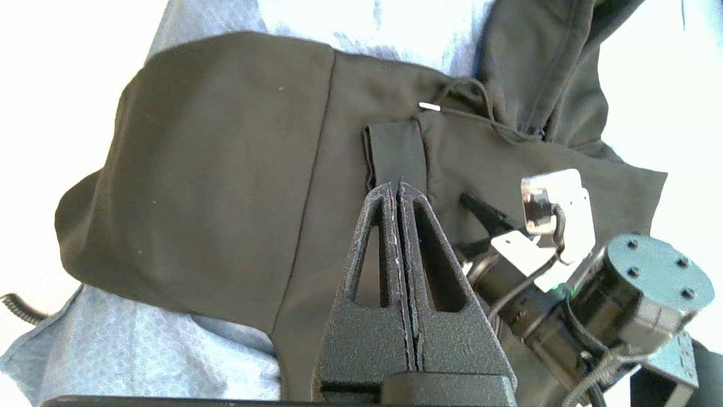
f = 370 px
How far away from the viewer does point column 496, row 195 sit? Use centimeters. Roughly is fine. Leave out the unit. 40
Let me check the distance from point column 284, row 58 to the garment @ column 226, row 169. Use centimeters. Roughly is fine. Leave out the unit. 9
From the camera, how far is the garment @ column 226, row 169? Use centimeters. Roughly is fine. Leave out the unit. 27
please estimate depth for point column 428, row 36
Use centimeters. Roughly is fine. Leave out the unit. 34
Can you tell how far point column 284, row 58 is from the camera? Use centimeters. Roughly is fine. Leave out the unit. 27
